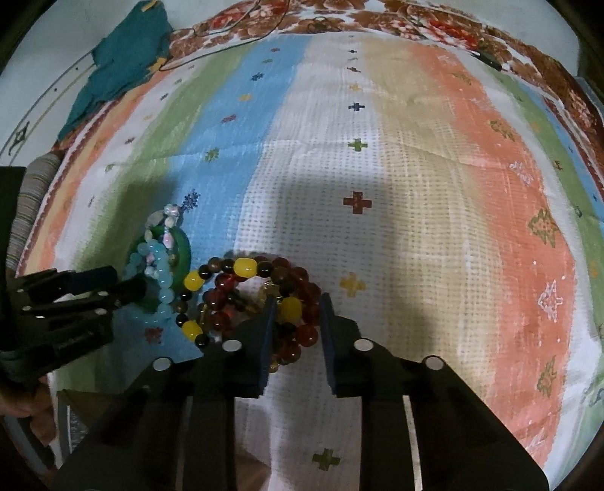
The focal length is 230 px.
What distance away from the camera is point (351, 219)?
154mm

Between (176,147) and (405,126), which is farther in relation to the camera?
(176,147)

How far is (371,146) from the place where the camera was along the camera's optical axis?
6.99 inches

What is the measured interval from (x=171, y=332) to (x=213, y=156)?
6.47 inches

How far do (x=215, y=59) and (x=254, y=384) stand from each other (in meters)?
0.545

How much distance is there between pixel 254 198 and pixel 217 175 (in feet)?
0.170

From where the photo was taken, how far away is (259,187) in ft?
0.580

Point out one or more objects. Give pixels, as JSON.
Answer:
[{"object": "dark bead bracelets", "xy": [242, 291]}]

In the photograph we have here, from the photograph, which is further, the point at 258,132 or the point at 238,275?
the point at 258,132

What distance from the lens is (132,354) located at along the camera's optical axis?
0.447ft

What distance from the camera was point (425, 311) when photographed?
0.124m

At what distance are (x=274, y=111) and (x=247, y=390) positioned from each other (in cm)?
25.0

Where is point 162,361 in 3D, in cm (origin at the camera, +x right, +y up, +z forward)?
(-5.0, -4.1, 6.5)

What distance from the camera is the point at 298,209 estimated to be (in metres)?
0.163

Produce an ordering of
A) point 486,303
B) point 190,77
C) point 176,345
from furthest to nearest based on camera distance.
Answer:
point 190,77, point 176,345, point 486,303

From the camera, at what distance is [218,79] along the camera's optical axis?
290 mm

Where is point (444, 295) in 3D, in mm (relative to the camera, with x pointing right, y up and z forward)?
(91, -31, 126)

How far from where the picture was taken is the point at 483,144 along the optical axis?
169mm
